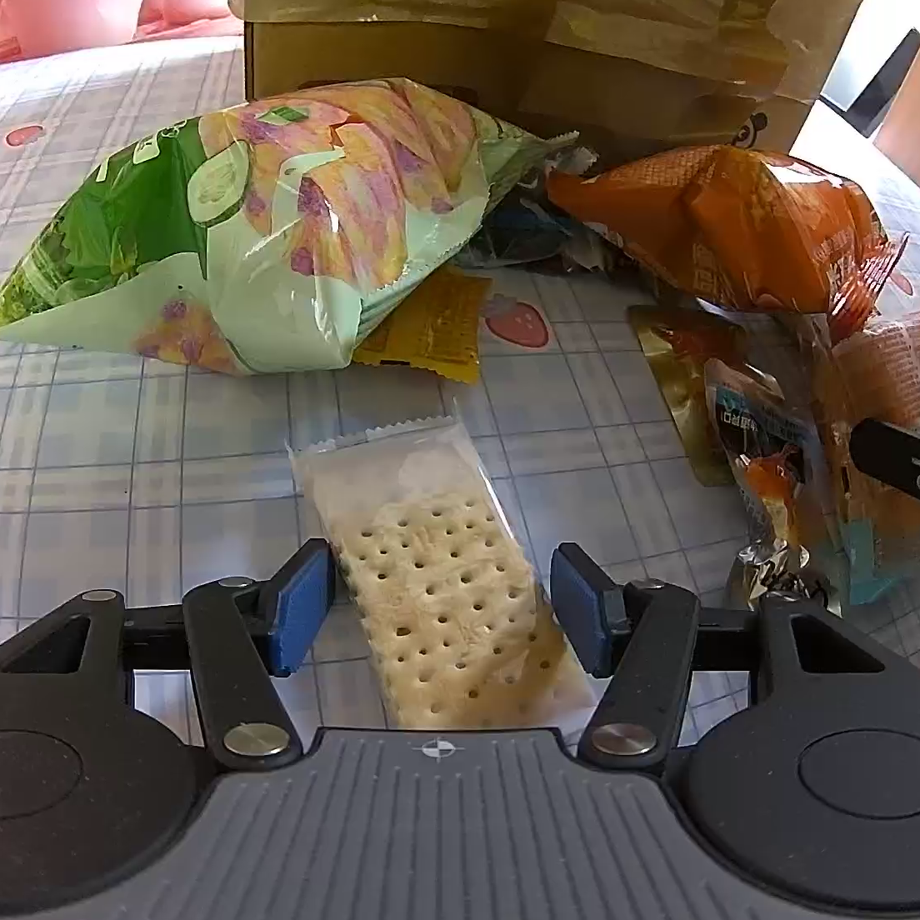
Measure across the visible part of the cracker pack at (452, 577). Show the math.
True size ~ 4.3 cm
Endpoints: (359, 614), (523, 550)
Size in the image = sqrt((523 - 359)**2 + (614 - 550)**2) = 176 px
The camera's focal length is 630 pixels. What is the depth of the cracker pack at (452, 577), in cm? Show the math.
Distance = focal length * true size / size in the image = 630 * 4.3 / 176 = 15.4 cm
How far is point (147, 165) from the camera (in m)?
0.141
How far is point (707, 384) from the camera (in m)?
0.198
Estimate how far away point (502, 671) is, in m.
0.134
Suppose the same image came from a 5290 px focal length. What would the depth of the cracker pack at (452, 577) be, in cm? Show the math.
Distance = focal length * true size / size in the image = 5290 * 4.3 / 176 = 129.2 cm
